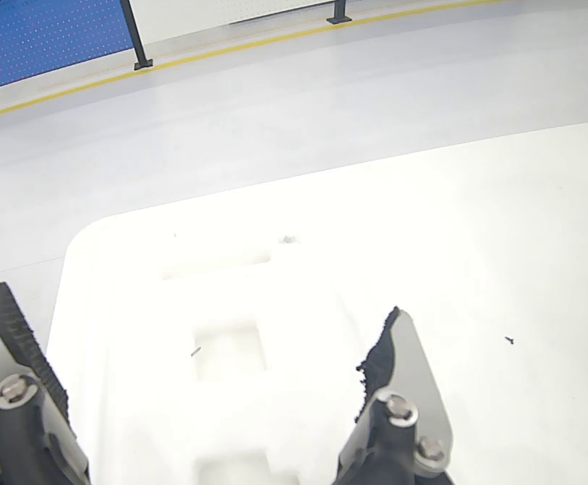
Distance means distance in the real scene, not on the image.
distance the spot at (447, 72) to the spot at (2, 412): 2.39 m
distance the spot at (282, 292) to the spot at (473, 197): 0.24 m
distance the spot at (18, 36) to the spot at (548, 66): 3.12 m
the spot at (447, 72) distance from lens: 2.10 m
